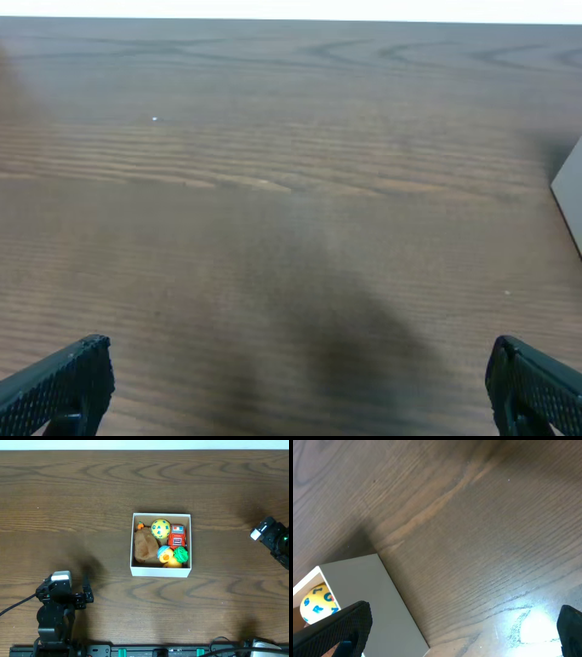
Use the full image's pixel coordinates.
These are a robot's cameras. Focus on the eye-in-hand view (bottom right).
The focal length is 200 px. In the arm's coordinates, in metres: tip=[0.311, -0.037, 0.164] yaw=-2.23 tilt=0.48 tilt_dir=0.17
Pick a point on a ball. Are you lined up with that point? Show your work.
Ball: pixel (315, 603)
Where the gripper would land: (510, 560)
Error right in the image ≈ -0.269 m
Error up in the image ≈ -0.068 m
Image right, in the arm's axes = (cos(yaw), sin(yaw)) = (cos(-2.23), sin(-2.23)) = (-0.612, -0.790)
Image up, in the arm's axes = (-sin(yaw), cos(yaw)) = (0.790, -0.612)
Move = error right × image right + error up × image up = -0.269 × (-0.612, -0.790) + (-0.068) × (0.790, -0.612) = (0.111, 0.254) m
Target = tip + move = (0.311, -0.037) + (0.111, 0.254) = (0.422, 0.217) m
Distance to move = √(0.111² + 0.254²) = 0.277 m
Lined up (within 0.02 m)? 0.277 ≥ 0.02, so no
